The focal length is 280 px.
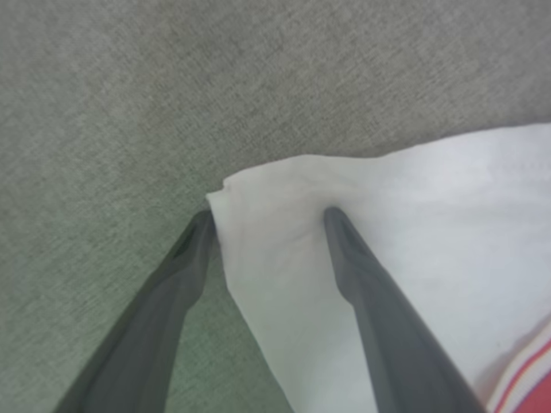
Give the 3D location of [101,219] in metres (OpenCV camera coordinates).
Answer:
(-0.058, 0.005, 0.095)

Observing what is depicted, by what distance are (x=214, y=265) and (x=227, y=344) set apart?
3.2 cm

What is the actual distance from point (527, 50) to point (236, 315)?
135 mm

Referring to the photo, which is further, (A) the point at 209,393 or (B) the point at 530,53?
(A) the point at 209,393

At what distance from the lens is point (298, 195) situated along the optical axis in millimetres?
95

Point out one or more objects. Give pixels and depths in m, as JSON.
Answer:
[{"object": "white sleeve", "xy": [433, 201], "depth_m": 0.095}]

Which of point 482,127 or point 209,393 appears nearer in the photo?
point 482,127

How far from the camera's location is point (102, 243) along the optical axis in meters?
0.097

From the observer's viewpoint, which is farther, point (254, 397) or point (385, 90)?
point (254, 397)

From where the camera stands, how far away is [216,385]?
11.1 centimetres

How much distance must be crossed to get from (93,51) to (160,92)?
0.024 metres

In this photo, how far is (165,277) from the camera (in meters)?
0.080

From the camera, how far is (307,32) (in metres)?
0.083

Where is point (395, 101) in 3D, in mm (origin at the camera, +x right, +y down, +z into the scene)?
(39, -34, 88)

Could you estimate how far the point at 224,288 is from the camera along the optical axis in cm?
10.1

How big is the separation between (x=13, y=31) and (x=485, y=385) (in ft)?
0.717

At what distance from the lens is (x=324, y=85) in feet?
0.283

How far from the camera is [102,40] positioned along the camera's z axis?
8.4 cm
